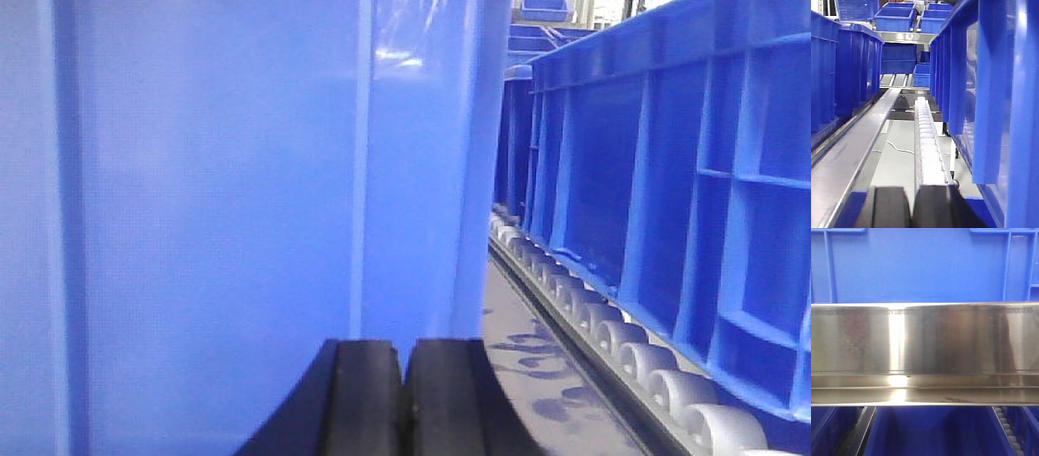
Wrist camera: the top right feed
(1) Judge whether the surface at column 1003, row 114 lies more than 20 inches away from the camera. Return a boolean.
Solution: False
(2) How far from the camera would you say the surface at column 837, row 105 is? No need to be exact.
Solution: About 0.60 meters
